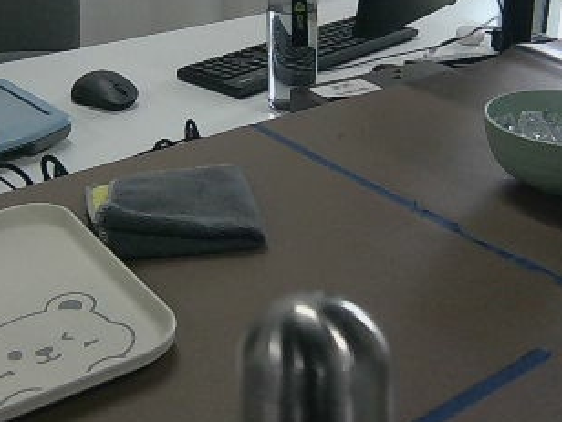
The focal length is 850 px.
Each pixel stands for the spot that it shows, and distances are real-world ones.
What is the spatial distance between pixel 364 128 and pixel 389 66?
13.95 inches

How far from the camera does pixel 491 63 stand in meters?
1.008

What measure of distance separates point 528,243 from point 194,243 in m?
0.240

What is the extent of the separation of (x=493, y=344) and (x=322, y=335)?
42.3 cm

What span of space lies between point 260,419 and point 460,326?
43.4 cm

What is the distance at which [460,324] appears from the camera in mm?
533

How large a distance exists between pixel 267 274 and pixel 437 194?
7.23 inches

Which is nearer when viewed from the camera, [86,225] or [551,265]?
[551,265]

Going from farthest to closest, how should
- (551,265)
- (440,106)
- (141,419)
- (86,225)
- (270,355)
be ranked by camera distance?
(440,106) → (86,225) → (551,265) → (141,419) → (270,355)

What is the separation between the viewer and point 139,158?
0.758 meters

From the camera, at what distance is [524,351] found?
0.507 m

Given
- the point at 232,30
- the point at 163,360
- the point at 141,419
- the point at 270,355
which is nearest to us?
the point at 270,355

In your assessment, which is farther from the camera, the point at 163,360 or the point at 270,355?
the point at 163,360

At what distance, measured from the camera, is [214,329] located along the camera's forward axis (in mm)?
524

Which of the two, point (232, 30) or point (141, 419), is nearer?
point (141, 419)

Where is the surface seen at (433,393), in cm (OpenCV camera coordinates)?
(8.2, 9.8, 47.3)

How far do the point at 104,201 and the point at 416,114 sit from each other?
0.377 meters

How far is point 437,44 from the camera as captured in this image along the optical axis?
4.639 ft

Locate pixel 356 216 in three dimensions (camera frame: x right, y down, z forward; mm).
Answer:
(58, 4, 658)

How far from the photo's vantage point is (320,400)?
4.35 inches

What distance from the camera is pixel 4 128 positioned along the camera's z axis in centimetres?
102.5

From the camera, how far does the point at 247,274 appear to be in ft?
1.905

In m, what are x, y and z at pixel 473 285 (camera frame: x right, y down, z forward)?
(0.127, 0.049, 0.571)
